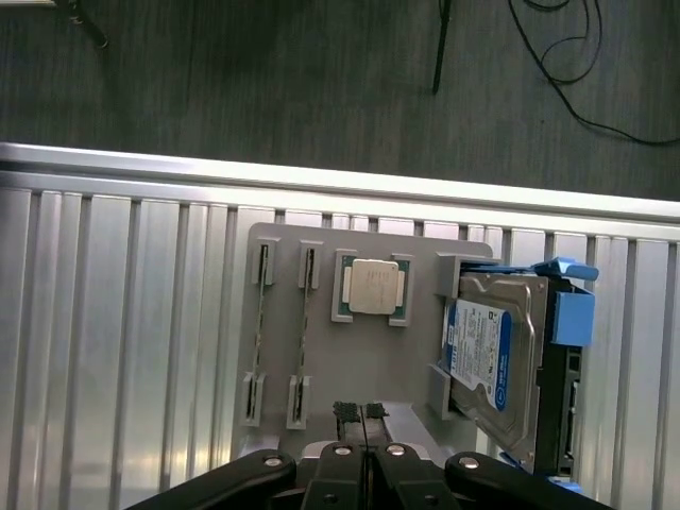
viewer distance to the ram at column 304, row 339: 0.340 m.
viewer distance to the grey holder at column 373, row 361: 0.351 m.
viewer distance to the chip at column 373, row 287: 0.338 m.
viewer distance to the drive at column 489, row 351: 0.263 m.
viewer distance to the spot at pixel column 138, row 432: 0.345 m.
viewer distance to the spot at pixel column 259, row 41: 1.197 m.
